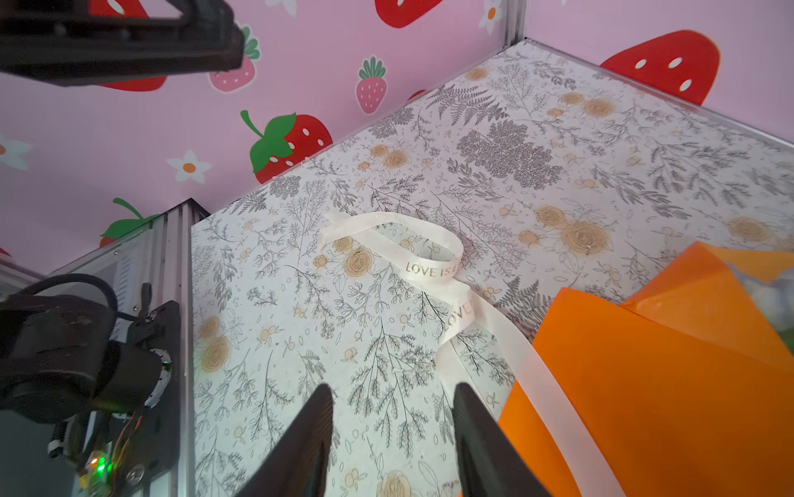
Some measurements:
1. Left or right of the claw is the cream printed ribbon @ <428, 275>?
Looks like right.
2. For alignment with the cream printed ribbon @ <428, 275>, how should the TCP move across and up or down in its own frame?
It's 4.3 cm right and 7.9 cm down.
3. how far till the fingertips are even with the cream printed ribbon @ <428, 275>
Something like 19.3 cm.
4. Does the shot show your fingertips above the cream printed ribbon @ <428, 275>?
No.
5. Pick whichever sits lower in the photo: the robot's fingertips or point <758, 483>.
In the photo, point <758, 483> appears lower than the robot's fingertips.
